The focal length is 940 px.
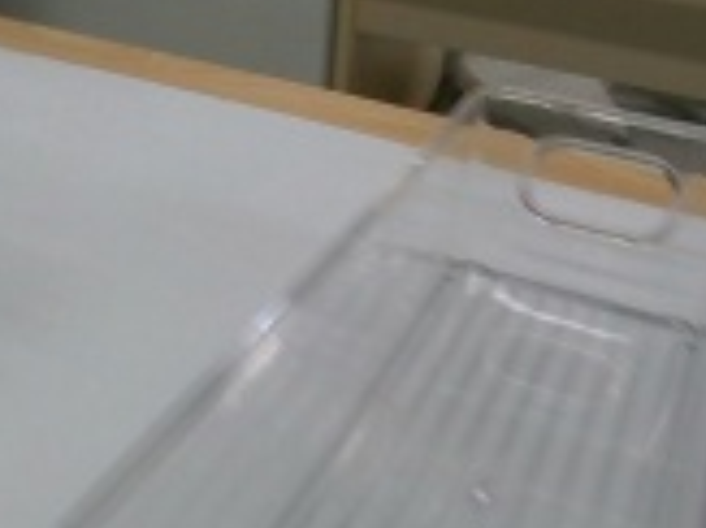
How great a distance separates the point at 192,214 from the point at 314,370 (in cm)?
17.2

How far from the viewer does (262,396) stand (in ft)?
0.694

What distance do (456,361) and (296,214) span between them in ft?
0.382

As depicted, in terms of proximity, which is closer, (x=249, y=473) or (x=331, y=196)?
(x=249, y=473)

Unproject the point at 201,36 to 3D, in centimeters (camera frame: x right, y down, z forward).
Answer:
(-27.5, -40.7, 170.0)

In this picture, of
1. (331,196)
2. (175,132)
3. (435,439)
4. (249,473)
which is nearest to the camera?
(249,473)

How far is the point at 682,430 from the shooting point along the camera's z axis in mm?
290

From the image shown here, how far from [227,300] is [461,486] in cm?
11.9

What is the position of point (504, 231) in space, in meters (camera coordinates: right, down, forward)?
(0.057, -0.012, 0.365)

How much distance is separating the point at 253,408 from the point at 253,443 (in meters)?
0.010

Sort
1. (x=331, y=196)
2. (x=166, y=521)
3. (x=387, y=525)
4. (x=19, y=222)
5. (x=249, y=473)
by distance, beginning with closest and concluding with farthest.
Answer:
(x=166, y=521) < (x=249, y=473) < (x=387, y=525) < (x=19, y=222) < (x=331, y=196)

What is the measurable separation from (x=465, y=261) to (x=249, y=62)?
1384mm

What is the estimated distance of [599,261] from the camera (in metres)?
0.361

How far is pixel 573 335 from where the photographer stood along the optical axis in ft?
1.124

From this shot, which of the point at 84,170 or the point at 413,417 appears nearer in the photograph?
the point at 413,417

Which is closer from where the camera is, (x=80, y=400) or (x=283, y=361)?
(x=283, y=361)

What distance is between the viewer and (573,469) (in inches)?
11.10

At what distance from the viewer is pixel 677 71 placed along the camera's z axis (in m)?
1.441

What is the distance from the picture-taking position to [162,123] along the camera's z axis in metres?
0.479

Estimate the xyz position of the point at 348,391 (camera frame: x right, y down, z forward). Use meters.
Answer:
(-0.002, 0.039, 0.282)

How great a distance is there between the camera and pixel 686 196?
340 millimetres

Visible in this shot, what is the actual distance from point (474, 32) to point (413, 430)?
4.338 ft

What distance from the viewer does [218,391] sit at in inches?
7.43
